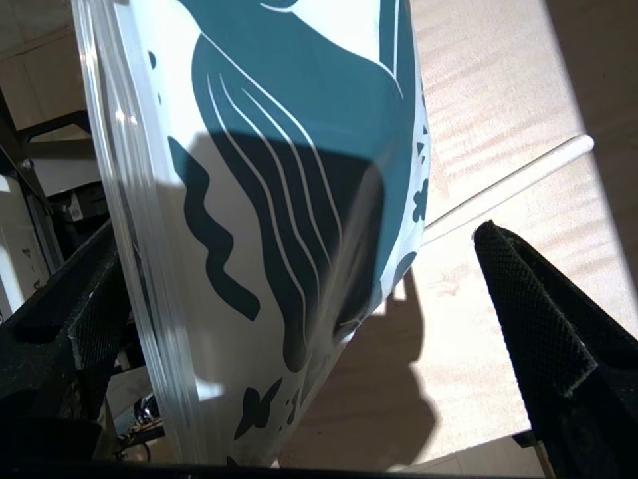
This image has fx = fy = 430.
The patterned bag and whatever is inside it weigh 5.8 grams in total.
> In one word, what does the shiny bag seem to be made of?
Plastic
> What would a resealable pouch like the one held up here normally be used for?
It is normally used to store small items and keep them together or protected.
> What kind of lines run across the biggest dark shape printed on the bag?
Several thin, pale, curving lines run along it.
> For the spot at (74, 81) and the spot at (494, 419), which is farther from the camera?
the spot at (74, 81)
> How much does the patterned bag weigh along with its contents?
5.8 grams
